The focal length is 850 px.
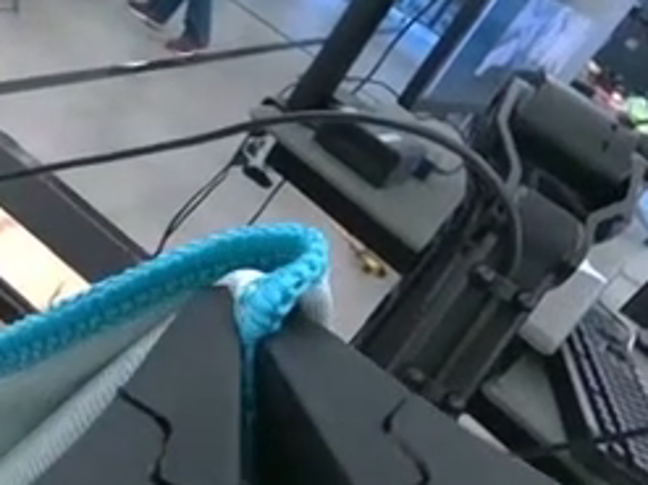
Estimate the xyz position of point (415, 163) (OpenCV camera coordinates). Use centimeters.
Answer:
(11.5, -10.4, 114.5)

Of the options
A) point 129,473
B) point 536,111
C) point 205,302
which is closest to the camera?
point 129,473

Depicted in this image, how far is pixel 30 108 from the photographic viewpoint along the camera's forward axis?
296.9cm

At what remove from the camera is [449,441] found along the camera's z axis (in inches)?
2.77

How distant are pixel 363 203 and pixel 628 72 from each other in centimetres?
297.2

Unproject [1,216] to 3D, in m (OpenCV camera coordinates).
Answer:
(-0.329, -0.025, 0.828)

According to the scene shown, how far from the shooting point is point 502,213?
0.461m

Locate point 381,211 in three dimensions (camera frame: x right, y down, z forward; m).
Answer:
(0.066, -0.040, 1.075)

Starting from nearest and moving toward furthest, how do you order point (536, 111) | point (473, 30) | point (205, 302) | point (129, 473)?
point (129, 473), point (205, 302), point (536, 111), point (473, 30)

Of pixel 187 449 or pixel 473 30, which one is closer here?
pixel 187 449

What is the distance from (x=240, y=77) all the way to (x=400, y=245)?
367.8 centimetres

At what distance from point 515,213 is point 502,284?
36 mm

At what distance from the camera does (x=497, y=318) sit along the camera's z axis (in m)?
0.456

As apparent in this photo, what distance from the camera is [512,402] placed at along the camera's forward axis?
3.316 feet

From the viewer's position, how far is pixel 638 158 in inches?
20.05

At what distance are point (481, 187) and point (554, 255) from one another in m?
0.057

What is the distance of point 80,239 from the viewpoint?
246.9 centimetres

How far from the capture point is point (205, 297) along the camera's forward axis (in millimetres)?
101

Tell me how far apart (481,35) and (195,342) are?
3.039 ft

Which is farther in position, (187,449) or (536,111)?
(536,111)

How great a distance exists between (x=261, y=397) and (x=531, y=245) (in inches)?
14.99

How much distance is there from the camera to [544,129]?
19.35 inches
